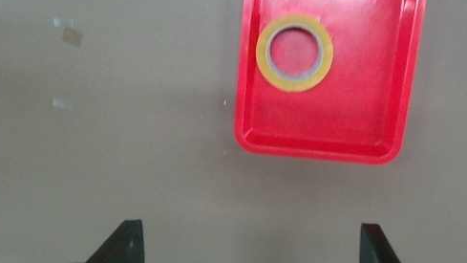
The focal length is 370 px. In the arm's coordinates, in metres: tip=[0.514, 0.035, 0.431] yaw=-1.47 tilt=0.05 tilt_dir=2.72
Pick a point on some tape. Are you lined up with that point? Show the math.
Tape: pixel (290, 83)
Going straight down, the gripper lands at: (276, 91)
Offset right in the picture ≈ 0.022 m
Offset up in the picture ≈ 0.019 m
Picture right, in the arm's axes = (cos(yaw), sin(yaw)) = (cos(-1.47), sin(-1.47)) = (0.101, -0.995)
Picture up, in the arm's axes = (-sin(yaw), cos(yaw)) = (0.995, 0.101)
Move = offset right × picture right + offset up × picture up = 0.022 × (0.101, -0.995) + 0.019 × (0.995, 0.101) = (0.021, -0.020) m
Goal = tip + move = (0.514, 0.035) + (0.021, -0.020) = (0.535, 0.015) m
Length of the move = √(0.021² + (-0.020)²) = 0.029 m
Lined up (within 0.02 m)? 0.029 ≥ 0.02, so no
